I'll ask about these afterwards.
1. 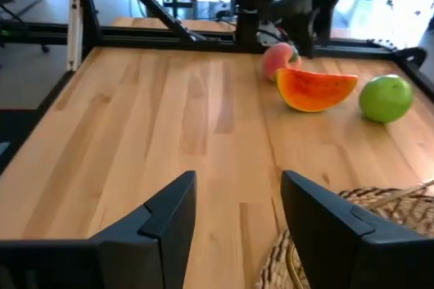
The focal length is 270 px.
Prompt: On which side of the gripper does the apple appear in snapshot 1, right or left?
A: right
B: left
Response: A

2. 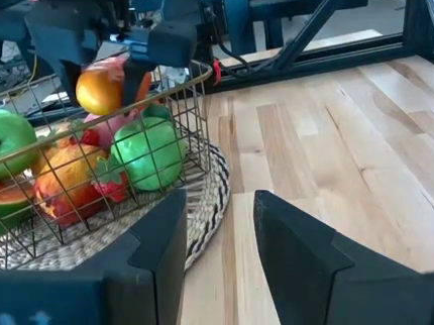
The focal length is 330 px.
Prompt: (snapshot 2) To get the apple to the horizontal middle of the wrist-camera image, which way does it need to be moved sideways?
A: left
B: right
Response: B

